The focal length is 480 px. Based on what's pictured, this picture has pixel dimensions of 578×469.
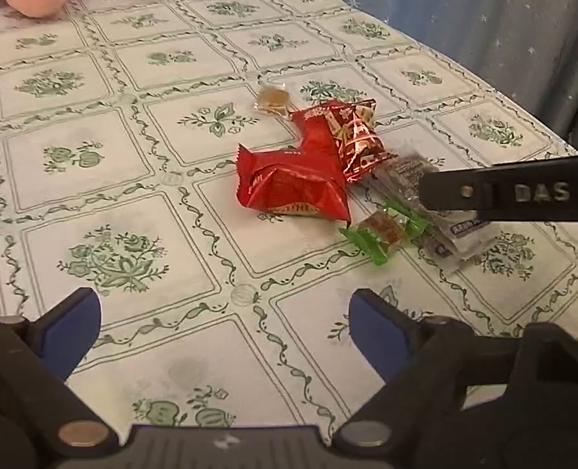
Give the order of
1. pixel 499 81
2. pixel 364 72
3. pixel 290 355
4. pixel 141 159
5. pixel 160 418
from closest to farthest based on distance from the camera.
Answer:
1. pixel 160 418
2. pixel 290 355
3. pixel 141 159
4. pixel 364 72
5. pixel 499 81

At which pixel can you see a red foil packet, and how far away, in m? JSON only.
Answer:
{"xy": [293, 181], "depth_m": 0.250}

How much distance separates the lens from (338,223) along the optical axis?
0.882ft

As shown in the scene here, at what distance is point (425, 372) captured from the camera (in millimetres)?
81

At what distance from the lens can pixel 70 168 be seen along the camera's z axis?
265 mm

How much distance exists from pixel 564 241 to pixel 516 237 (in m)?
0.040

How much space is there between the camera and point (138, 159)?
11.00 inches

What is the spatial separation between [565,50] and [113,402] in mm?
1295

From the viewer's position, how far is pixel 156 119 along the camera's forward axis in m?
0.310

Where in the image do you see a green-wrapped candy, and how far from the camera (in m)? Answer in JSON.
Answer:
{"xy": [381, 230], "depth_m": 0.251}

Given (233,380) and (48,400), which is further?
(233,380)

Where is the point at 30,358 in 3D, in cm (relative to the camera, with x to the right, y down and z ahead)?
(-4.6, 2.4, 7.7)

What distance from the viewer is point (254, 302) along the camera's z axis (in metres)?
0.225

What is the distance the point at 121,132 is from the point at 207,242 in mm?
107

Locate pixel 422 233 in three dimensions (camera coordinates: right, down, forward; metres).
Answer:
(0.074, 0.001, 0.262)

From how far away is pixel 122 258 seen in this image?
229 millimetres

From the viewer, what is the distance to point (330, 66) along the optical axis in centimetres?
39.4

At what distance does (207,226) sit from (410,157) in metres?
0.129

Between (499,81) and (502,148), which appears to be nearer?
(502,148)
